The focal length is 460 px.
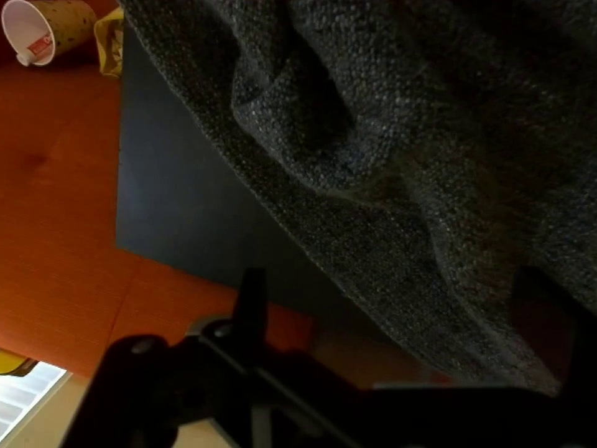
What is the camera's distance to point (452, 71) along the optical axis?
218 millimetres

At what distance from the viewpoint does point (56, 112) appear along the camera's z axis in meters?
0.630

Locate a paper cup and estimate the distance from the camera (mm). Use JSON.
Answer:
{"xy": [54, 31], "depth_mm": 665}

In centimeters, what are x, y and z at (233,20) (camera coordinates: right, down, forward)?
(-3.0, -9.3, 21.0)

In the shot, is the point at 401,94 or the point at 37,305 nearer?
the point at 401,94

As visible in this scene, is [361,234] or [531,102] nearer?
[531,102]

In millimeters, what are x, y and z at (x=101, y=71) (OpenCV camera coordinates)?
(-306, -237, 717)

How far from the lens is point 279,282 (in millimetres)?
350

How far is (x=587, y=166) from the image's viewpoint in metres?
0.228

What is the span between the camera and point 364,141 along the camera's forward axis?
206 millimetres

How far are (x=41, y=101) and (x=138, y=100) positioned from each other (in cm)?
44.3

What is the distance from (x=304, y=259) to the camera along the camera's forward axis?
322 mm

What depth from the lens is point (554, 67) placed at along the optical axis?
0.210 m

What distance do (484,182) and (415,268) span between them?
0.076m

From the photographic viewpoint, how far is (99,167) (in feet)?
1.909

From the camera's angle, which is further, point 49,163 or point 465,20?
point 49,163

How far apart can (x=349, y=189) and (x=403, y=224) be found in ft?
0.196

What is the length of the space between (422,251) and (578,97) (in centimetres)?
11.2
